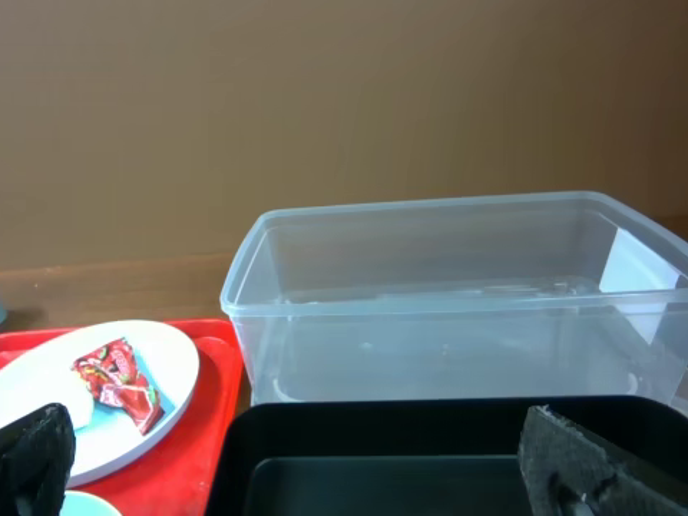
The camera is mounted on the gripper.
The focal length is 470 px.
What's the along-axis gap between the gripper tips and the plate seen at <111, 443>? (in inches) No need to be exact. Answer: 7
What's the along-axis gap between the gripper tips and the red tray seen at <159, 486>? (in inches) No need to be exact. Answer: 6
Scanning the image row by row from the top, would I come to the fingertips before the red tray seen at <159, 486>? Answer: Yep.
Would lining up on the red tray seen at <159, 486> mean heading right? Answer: Nope.
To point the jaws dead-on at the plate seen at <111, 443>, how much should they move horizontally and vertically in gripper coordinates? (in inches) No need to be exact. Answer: left: 5 / down: 8
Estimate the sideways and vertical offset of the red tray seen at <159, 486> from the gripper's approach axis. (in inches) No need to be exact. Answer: left: 4 / down: 8
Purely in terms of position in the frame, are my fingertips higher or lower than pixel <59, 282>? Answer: Lower.
